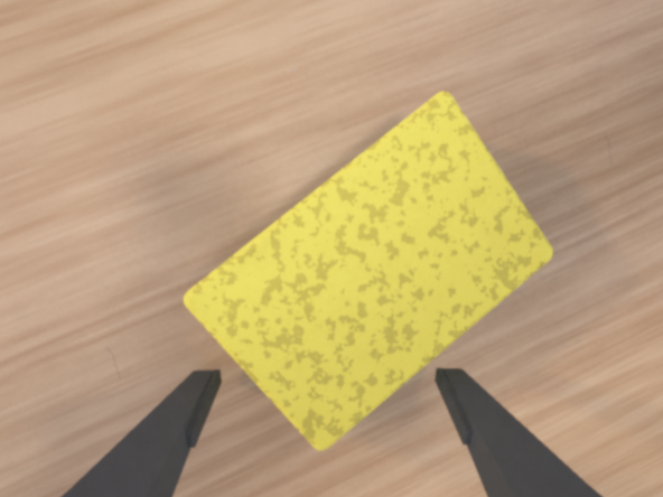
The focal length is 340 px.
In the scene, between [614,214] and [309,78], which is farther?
[614,214]

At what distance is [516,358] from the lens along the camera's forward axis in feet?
0.472

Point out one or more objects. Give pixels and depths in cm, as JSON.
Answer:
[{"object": "sponge", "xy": [373, 273], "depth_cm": 9.9}]

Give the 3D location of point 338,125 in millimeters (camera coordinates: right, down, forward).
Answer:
(3, -45, 127)

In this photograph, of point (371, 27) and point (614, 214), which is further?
point (614, 214)

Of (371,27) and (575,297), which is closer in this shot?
(371,27)

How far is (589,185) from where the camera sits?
143 millimetres

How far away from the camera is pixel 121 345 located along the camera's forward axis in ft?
0.396

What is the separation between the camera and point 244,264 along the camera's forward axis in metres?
0.094

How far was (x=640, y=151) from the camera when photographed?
0.146 meters

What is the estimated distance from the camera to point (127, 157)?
0.384ft

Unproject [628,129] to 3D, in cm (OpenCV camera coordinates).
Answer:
(12.4, -5.0, 14.4)

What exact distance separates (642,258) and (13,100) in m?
0.247

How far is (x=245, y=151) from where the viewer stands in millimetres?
122

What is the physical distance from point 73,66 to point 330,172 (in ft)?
0.299

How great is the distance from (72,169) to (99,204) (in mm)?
14

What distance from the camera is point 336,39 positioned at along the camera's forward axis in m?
0.125

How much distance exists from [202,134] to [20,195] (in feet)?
0.204
